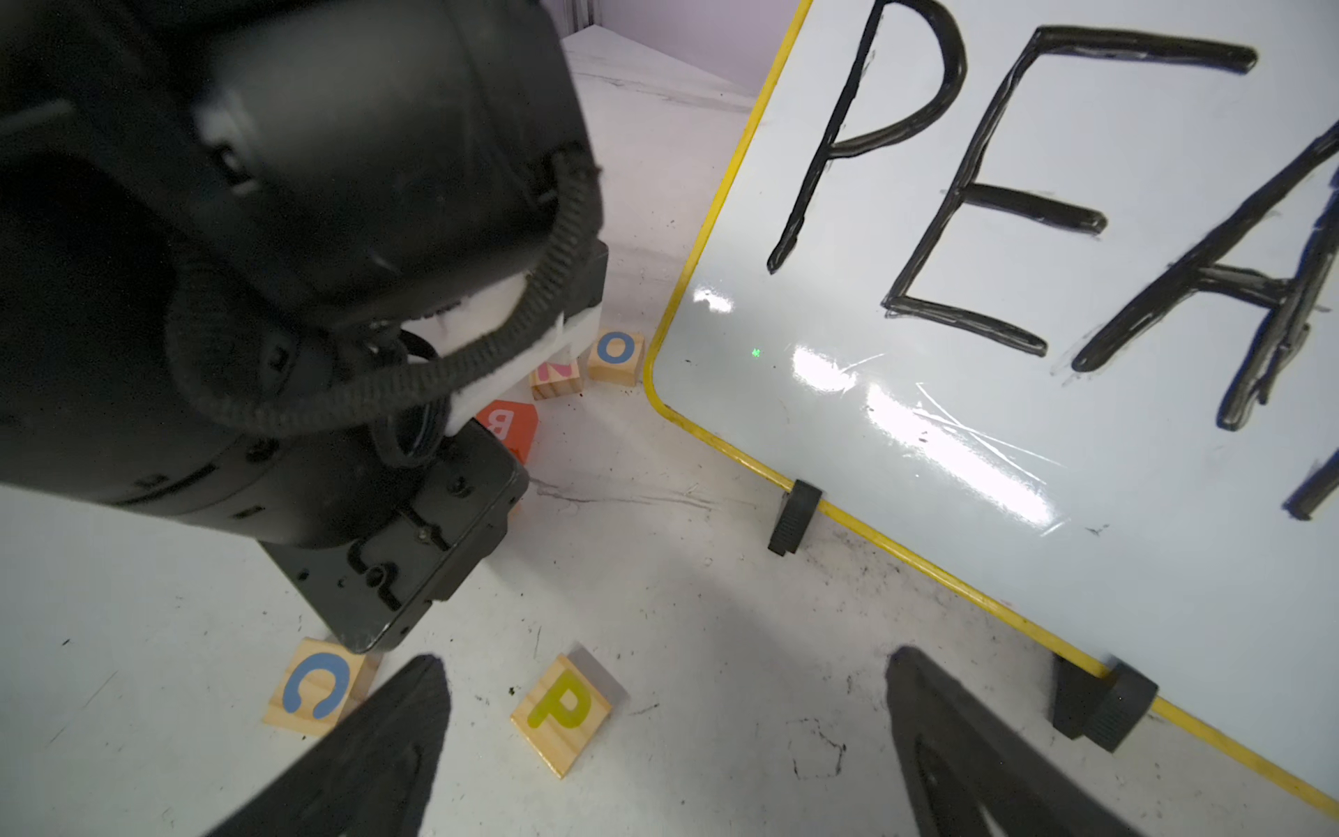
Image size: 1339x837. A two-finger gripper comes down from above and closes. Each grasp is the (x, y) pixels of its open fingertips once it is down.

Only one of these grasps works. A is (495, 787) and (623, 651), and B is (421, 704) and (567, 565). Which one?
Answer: A

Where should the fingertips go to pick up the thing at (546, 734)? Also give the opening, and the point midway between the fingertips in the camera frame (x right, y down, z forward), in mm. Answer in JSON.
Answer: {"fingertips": [[522, 668], [610, 766]], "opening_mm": 52, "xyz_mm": [-40, 120, 198]}

